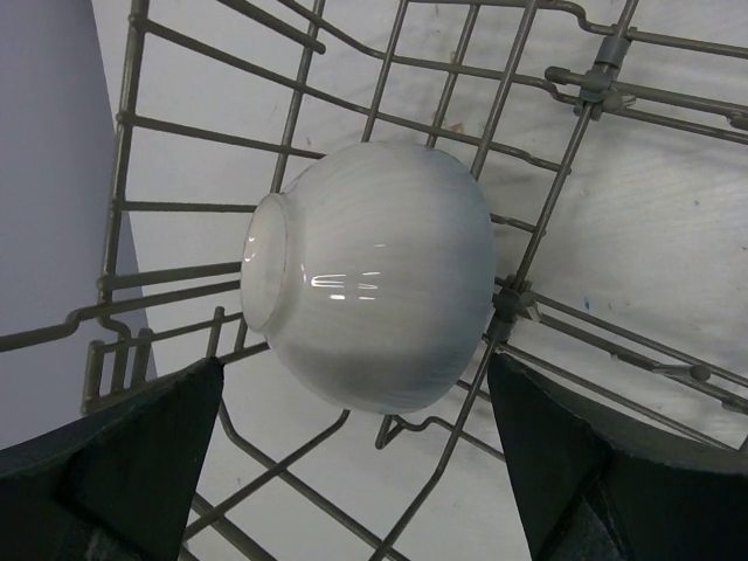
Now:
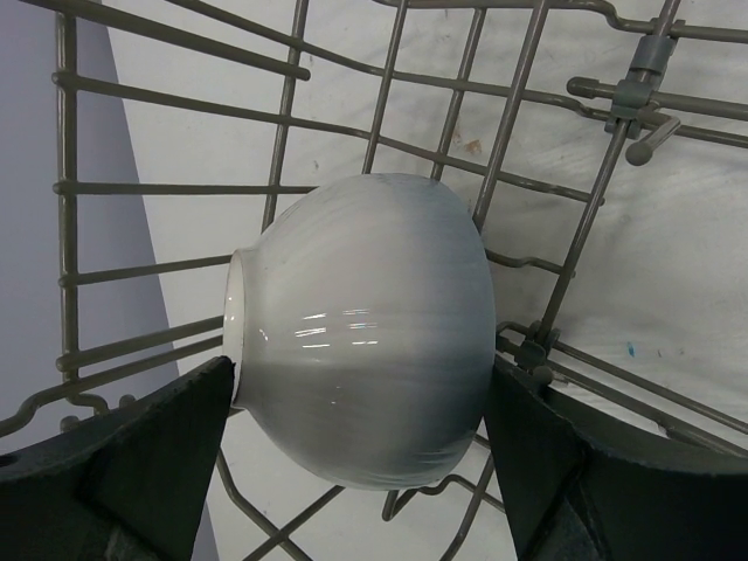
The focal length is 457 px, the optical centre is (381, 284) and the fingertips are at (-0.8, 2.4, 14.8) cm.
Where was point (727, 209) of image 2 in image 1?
[664, 185]
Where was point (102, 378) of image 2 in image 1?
[130, 304]
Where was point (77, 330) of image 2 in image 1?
[116, 253]
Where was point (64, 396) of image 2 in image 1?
[99, 316]
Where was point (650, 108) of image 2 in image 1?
[610, 93]
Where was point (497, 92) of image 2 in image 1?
[488, 75]
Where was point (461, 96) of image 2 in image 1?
[454, 79]
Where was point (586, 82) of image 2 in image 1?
[560, 71]
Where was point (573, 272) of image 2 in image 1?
[544, 231]
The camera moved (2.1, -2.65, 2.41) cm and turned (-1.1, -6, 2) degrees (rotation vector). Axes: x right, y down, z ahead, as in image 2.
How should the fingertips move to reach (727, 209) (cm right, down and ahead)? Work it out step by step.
In image 1: (664, 185)
Lens distortion: small
Corrected for the turn = (664, 185) rotated by (1.1, 6, -2) degrees = (732, 156)
Disparity in y = 156 - 209 = -53 px
Pixels from centre = 156 - 284 = -128 px
Depth = (focal length · move down - pixels from centre · move ahead) / disparity = (457 · (-2.65) - (-128) · 2.41) / (-53) = (-1211.05 - (-308.48)) / (-53) = -902.57 / (-53) = 17.0 cm
Right of the camera ≈ 13.1 cm
Down from the camera ≈ -2.8 cm
From the fingertips = (right, down, depth) - fingertips = (13.1, -2.8, 17.0) - (-0.8, 2.4, 14.8) = (13.9, -5.2, 2.2) cm
Would the fingertips close on that exact spot? no
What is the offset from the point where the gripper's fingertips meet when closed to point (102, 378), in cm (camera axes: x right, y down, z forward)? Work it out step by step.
In image 1: (130, 304)
Lens distortion: small
Corrected for the turn = (130, 304) rotated by (1.1, 6, -2) degrees = (190, 302)
Disparity in x = 190 - 102 = 88 px
Pixels from centre = 190 - 381 = -191 px
Depth = (focal length · move right - pixels from centre · move ahead) / disparity = (457 · 2.1 - (-191) · 2.41) / 88 = (959.7 - (-460.31)) / 88 = 1420.01 / 88 = 16.1 cm
Right of the camera ≈ -10.0 cm
Down from the camera ≈ 3.3 cm
From the fingertips = (right, down, depth) - fingertips = (-10.0, 3.3, 16.1) - (-0.8, 2.4, 14.8) = (-9.2, 0.9, 1.3) cm
Would the fingertips close on that exact spot? no
